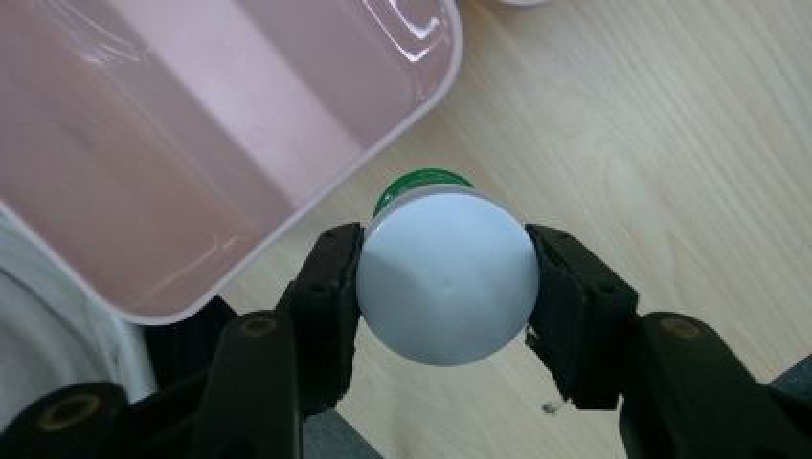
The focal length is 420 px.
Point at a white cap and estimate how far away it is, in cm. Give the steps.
Location: (447, 262)
Edges: (367, 237), (528, 317)
Span in pixels = √((528 - 367)² + (317 - 237)²) = 180 px
Actual span ≈ 3.9 cm
Depth = focal length · actual span / span in pixels = 420 · 3.9 / 180 = 9.1 cm
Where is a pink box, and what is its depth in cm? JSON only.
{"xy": [196, 111], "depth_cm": 25.3}
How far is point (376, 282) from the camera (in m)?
0.089
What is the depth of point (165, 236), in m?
0.260
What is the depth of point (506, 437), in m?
0.303
